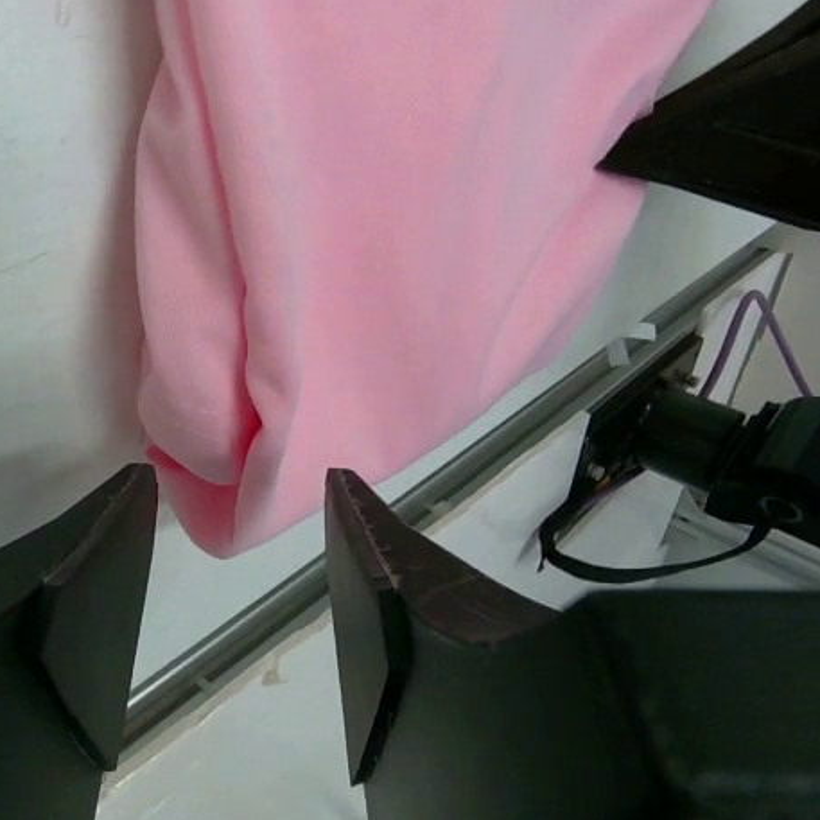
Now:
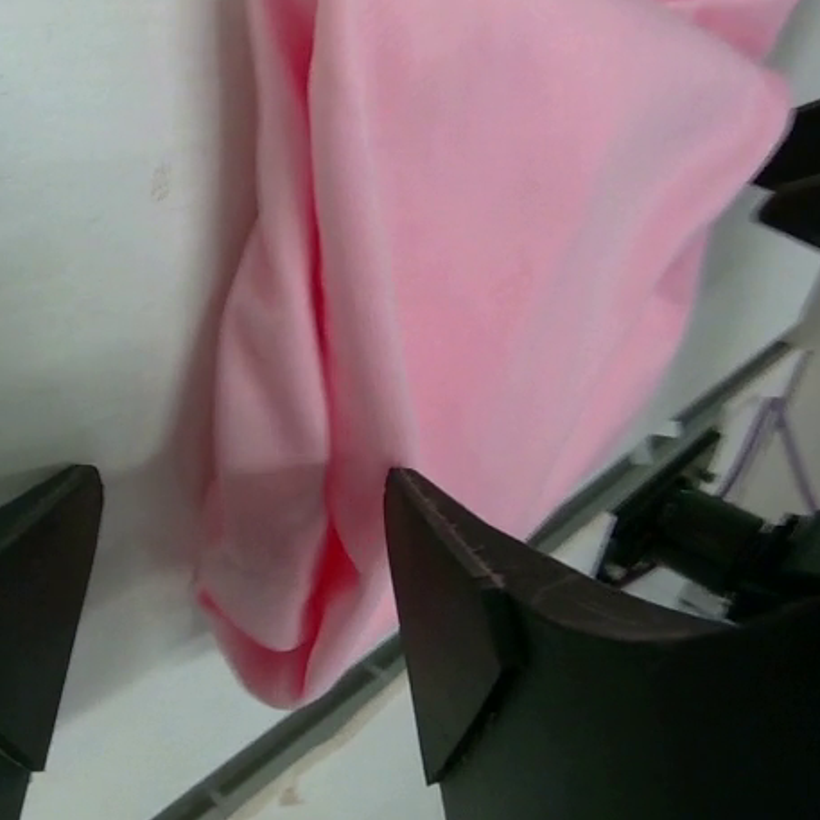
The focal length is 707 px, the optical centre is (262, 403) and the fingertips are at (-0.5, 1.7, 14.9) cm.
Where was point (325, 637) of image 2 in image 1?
[247, 487]
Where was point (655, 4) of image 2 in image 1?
out of view
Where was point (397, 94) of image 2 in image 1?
out of view
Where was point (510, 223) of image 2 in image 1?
[430, 47]
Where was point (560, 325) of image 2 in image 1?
[498, 171]
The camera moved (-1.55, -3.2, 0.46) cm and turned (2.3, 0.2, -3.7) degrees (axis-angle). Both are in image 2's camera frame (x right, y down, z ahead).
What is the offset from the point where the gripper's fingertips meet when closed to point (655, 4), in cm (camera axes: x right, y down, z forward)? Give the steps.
Same point in image 1: out of view, so can't triangulate
Depth by eye ≈ 19.3 cm
Right of the camera ≈ 10.9 cm
Down from the camera ≈ -11.1 cm
From the fingertips = (right, down, depth) − fingertips = (10.9, -11.1, 19.3) − (-0.5, 1.7, 14.9) = (11.4, -12.8, 4.4) cm
Between the fingers? no
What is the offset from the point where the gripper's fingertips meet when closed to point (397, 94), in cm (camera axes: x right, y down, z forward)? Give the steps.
Same point in image 1: out of view, so can't triangulate
Depth by eye ≈ 13.8 cm
Right of the camera = (x − centre x) × depth / focal length = (397 − 262) × 13.8 / 707 = 2.6 cm
Down from the camera = (y − centre y) × depth / focal length = (94 − 403) × 13.8 / 707 = -6.0 cm
From the fingertips = (right, down, depth) − fingertips = (2.6, -6.0, 13.8) − (-0.5, 1.7, 14.9) = (3.1, -7.7, -1.1) cm
Between the fingers? no
